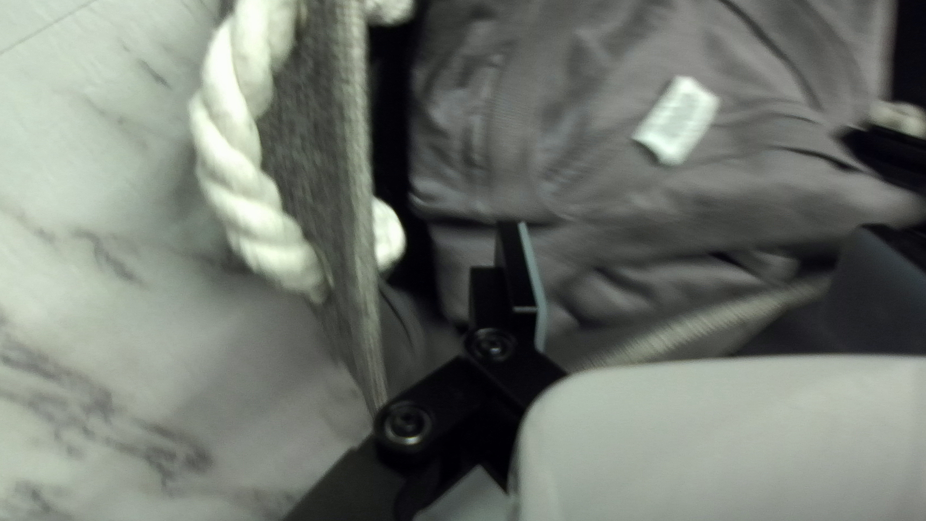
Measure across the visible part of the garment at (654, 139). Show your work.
Actual span: about 17.6 cm
Edges: (411, 139), (834, 139)
Span in pixels = 834 - 411 = 423 px
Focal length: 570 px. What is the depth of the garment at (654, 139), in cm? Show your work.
Distance from the camera = focal length * actual span / span in pixels = 570 * 17.6 / 423 = 23.7 cm
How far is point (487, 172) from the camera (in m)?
0.225
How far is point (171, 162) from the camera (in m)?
0.221
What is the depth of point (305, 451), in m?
0.324
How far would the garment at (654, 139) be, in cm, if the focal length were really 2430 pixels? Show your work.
Distance from the camera = focal length * actual span / span in pixels = 2430 * 17.6 / 423 = 101.1 cm
